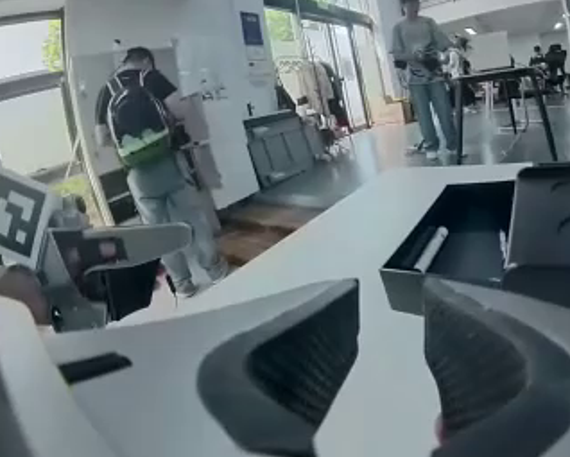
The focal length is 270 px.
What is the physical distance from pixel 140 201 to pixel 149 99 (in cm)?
64.6

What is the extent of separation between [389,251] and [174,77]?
263.9cm

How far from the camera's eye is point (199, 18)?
2.518m

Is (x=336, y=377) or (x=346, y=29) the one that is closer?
(x=336, y=377)

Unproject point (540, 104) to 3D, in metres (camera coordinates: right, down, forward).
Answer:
(1.596, -0.723, 1.066)

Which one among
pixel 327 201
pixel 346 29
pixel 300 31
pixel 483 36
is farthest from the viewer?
pixel 346 29

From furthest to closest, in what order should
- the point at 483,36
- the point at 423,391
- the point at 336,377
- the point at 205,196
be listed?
the point at 205,196
the point at 483,36
the point at 423,391
the point at 336,377

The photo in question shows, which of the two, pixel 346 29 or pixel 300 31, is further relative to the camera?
pixel 346 29

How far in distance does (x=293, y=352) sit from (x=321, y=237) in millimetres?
439

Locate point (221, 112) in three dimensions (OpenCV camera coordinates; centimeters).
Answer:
(-68.5, -110.7, 263.7)

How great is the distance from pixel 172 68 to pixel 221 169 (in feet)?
3.402

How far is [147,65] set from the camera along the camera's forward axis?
1648 millimetres

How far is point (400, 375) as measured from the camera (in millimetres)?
224

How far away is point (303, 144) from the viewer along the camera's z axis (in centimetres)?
335.7

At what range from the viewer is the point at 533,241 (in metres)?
0.178

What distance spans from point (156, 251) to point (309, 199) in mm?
2216

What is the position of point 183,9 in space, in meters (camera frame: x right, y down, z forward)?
(-1.277, -2.152, 2.386)

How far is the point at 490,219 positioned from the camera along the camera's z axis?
1.111 ft

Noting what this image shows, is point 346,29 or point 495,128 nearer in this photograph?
point 495,128

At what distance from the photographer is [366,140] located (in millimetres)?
4083

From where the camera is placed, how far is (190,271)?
7.020 feet

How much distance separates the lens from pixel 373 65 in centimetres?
480.0

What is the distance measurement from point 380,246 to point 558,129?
2961mm
